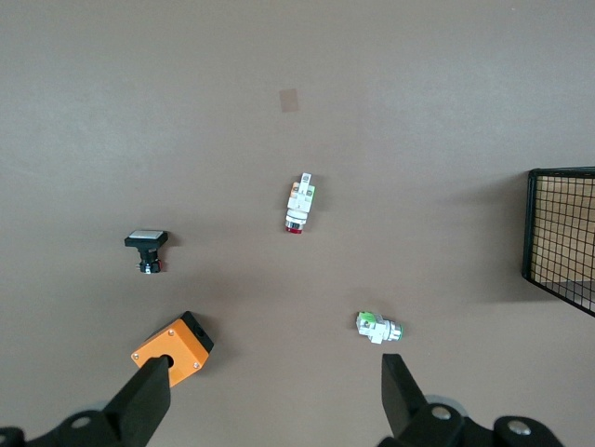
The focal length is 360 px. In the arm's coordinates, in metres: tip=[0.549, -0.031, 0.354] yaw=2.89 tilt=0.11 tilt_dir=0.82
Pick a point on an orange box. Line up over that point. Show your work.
Orange box: pixel (172, 344)
Going straight down, the gripper lands at: (306, 224)
Offset right in the image: about -0.181 m
Offset up in the image: about -0.152 m
Image right, in the arm's axes = (cos(yaw), sin(yaw)) = (cos(2.89), sin(2.89)) = (-0.969, 0.249)
Image up, in the arm's axes = (-sin(yaw), cos(yaw)) = (-0.249, -0.969)
Move = offset right * image right + offset up * image up = -0.181 * (-0.969, 0.249) + (-0.152) * (-0.249, -0.969) = (0.213, 0.102) m
Target = tip + move = (0.549, -0.031) + (0.213, 0.102) = (0.762, 0.071) m
Distance to move = sqrt(0.213^2 + 0.102^2) = 0.236 m
Lined up before the move (within 0.02 m)? 0.236 >= 0.02, so no
